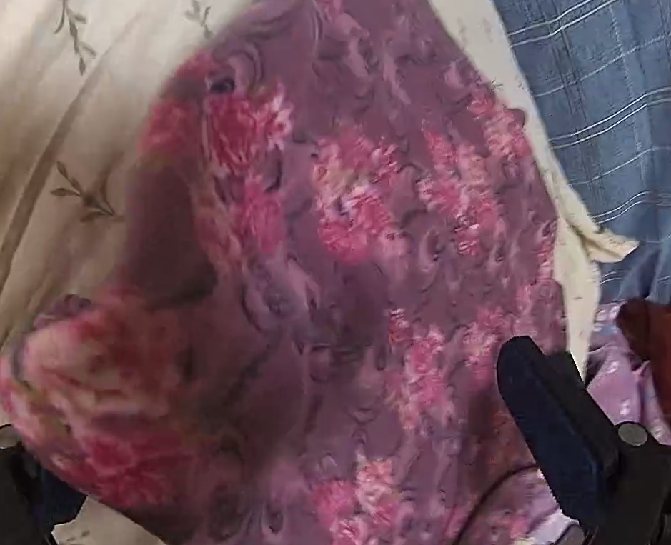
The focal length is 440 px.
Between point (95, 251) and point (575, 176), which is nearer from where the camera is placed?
point (95, 251)

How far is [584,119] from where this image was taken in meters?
0.45

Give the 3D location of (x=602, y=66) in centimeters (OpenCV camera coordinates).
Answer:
(30.4, -22.1, 38.7)

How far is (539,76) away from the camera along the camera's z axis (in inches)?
16.29

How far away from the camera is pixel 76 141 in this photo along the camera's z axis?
11.8 centimetres

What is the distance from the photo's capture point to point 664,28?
12.99 inches

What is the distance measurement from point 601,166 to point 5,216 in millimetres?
615

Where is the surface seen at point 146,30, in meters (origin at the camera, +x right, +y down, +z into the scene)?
(-0.069, -0.086, 0.131)

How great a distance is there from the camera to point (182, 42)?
14.3cm

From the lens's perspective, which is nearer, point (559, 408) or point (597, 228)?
point (559, 408)

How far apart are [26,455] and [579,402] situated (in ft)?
0.37

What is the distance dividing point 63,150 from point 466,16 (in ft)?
1.02

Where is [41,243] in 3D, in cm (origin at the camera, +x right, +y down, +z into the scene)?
(-8.9, -0.6, 11.1)

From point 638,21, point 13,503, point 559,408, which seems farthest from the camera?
point 638,21

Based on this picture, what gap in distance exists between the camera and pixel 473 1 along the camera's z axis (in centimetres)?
30.4

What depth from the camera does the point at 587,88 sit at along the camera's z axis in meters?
0.41

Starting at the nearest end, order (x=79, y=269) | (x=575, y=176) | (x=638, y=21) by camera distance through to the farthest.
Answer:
(x=79, y=269), (x=638, y=21), (x=575, y=176)

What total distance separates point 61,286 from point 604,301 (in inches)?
35.05

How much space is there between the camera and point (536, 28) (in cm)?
36.7

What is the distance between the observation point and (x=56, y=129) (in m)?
0.11

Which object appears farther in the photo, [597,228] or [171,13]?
[597,228]

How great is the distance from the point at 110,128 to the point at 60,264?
0.156 feet
